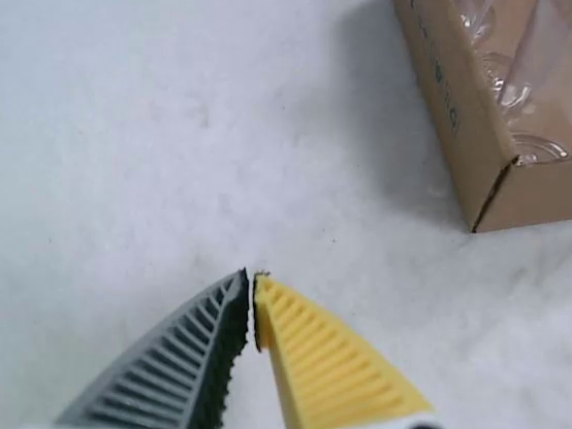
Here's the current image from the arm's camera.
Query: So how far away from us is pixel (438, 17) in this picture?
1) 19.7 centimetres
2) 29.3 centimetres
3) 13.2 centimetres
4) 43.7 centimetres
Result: 1
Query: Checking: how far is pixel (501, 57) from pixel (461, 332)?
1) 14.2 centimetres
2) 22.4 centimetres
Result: 1
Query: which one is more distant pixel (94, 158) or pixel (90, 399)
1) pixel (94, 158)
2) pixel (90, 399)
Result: 1
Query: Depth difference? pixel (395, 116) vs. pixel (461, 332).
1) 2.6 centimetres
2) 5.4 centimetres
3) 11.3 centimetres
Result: 2
